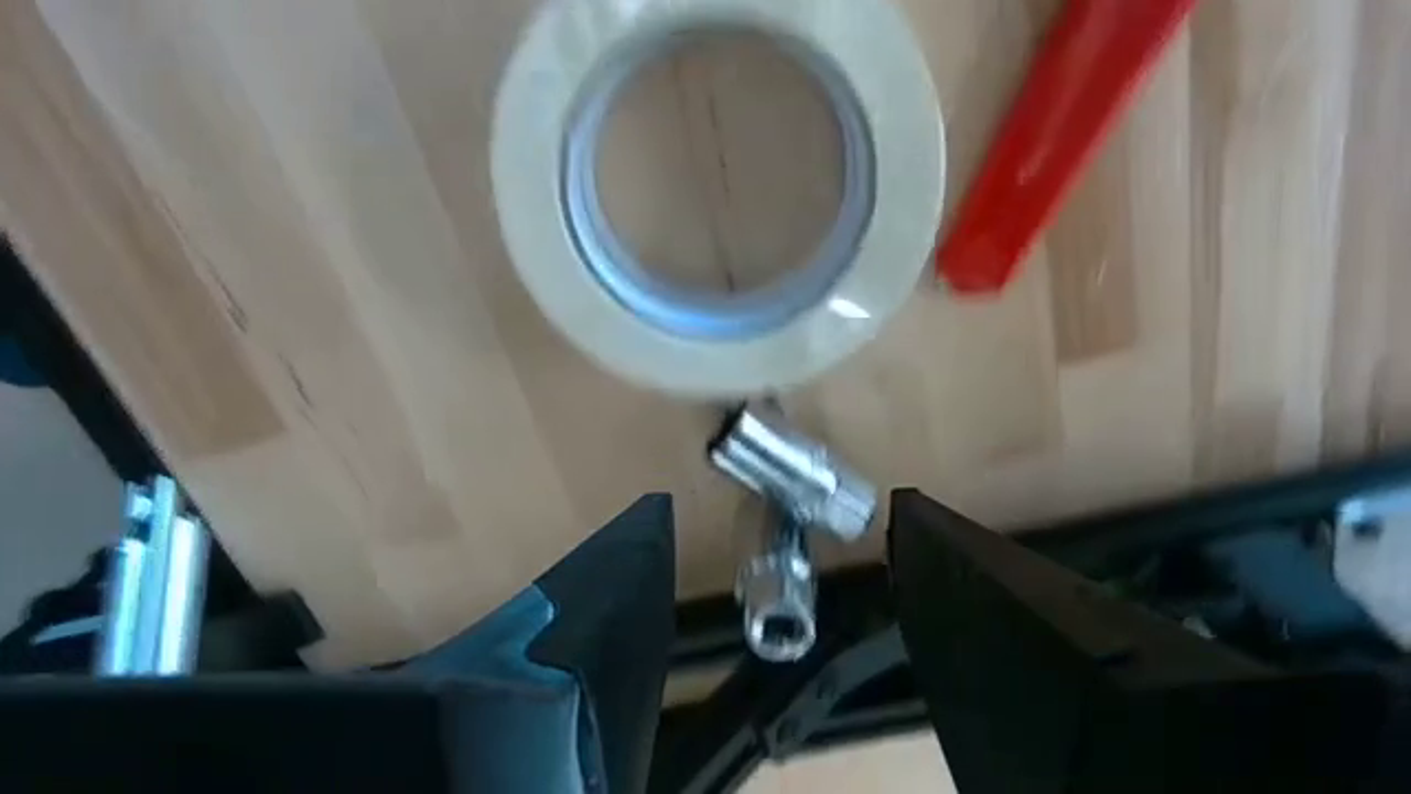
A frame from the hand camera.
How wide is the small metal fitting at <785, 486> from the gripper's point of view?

2.4 centimetres.

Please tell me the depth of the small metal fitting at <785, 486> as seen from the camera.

23.8 centimetres.

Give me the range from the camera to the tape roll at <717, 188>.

21.7 centimetres.

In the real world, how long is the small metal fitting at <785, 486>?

6.0 centimetres.

